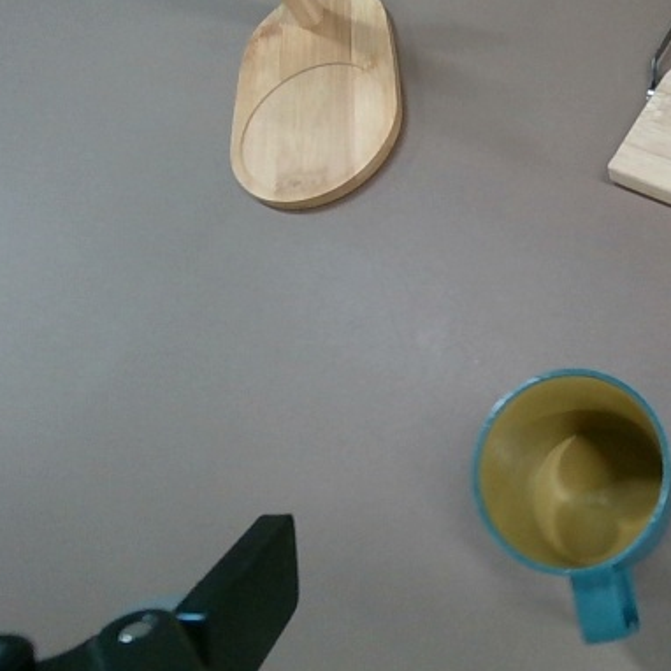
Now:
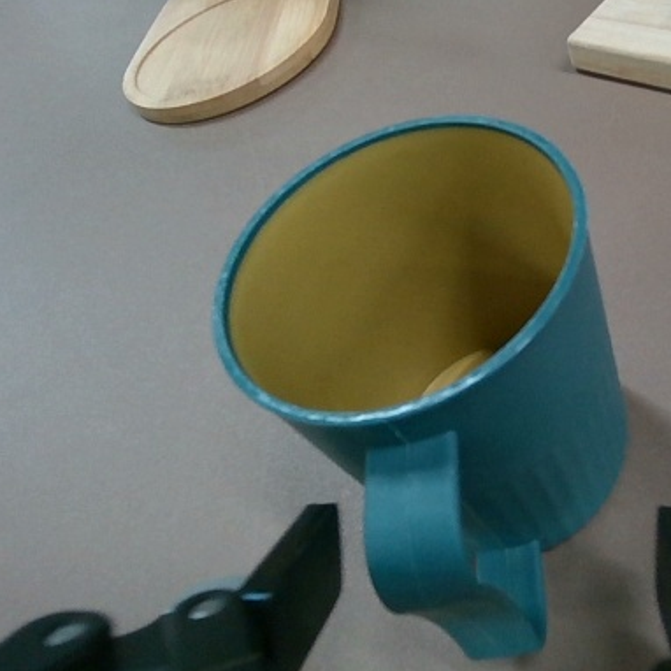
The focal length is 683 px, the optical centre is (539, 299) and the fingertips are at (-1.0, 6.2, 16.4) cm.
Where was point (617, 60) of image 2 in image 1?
[647, 188]
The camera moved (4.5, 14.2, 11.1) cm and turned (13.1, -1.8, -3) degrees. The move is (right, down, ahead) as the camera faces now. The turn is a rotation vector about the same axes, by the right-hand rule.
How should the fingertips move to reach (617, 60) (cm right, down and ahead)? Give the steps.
Same point in image 1: (647, 188)
Lens distortion: small
With the camera's turn undone = (647, 188) rotated by (-13.1, 1.8, 3) degrees = (670, 351)
Shift in y = 351 - 60 = 291 px
Pixels from centre = 351 - 299 = 52 px
Depth = (focal length * move down - pixels from centre * move ahead) / shift = (683 * 14.2 - 52 * 11.1) / 291 = (9698.6 - 577.2) / 291 = 9121.4 / 291 = 31.3 cm
Right of the camera = (x - centre x) * depth / focal length = (617 - 539) * 31.3 / 683 = 3.6 cm
Down from the camera = (y - centre y) * depth / focal length = (60 - 299) * 31.3 / 683 = -11.0 cm
Offset = (right, down, depth) - fingertips = (3.6, -11.0, 31.3) - (-1.0, 6.2, 16.4) = (4.6, -17.2, 14.9) cm
Would the fingertips close on that exact spot? no
